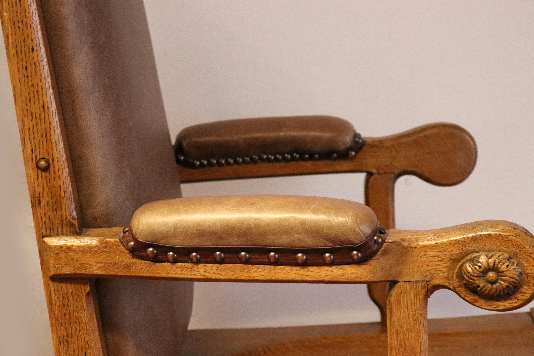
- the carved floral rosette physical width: 6 cm
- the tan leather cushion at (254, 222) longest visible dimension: 24 cm
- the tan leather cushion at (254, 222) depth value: 103 cm
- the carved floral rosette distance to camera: 102 cm
